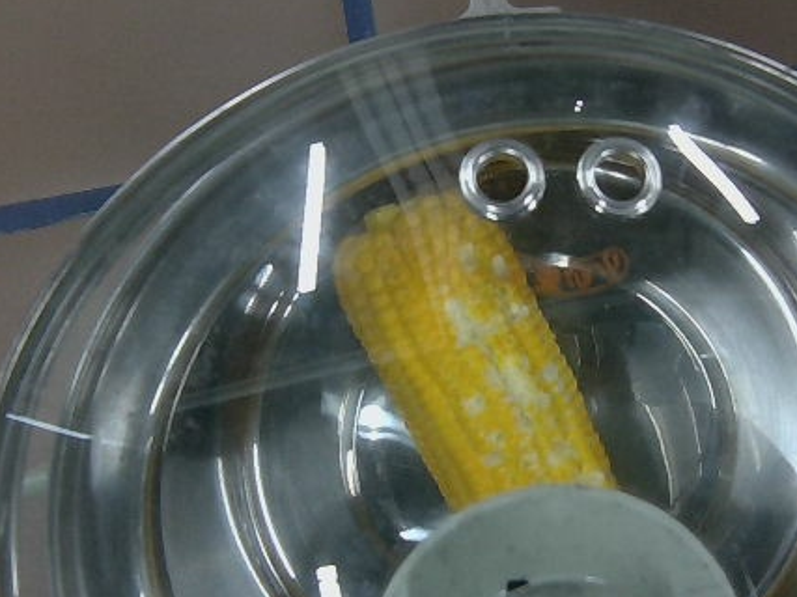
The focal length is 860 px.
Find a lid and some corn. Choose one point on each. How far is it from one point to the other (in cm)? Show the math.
Lid: at (629, 262), depth ≈ 27.1 cm
Corn: at (437, 301), depth ≈ 23.0 cm
Offset across the image ≈ 5.9 cm
Depth offset = 27.1 - 23.0 = 4.1 cm
Distance = sqrt(offset across the image^2 + depth offset^2) = sqrt(5.9^2 + 4.1^2) = 7.2 cm
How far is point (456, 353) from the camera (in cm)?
23.3
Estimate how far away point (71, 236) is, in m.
0.317
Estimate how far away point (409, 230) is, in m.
0.224
